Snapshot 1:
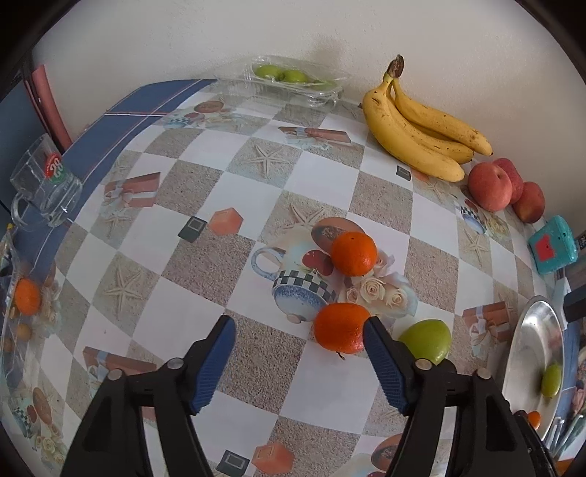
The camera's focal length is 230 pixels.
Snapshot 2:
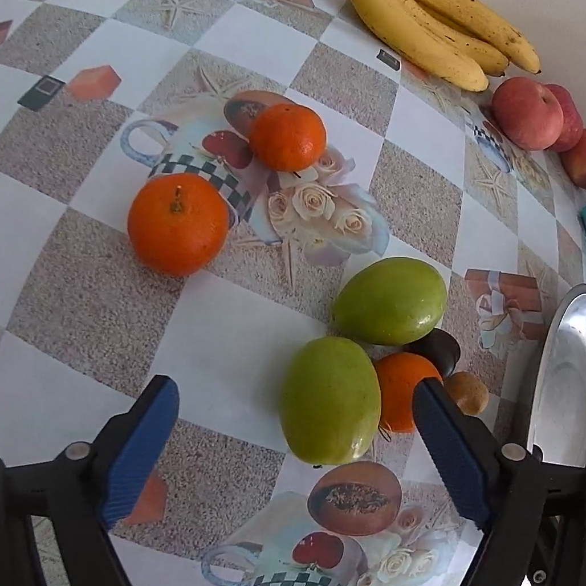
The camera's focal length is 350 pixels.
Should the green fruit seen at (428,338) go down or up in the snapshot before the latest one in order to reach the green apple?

up

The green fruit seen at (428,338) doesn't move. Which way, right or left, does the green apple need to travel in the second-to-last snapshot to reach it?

right

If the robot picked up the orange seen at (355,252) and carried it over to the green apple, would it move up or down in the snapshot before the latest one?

up

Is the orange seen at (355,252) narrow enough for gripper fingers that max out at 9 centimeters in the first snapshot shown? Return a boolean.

true

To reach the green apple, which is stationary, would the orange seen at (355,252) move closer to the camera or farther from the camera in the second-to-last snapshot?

farther

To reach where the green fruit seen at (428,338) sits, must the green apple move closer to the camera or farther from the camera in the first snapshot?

closer

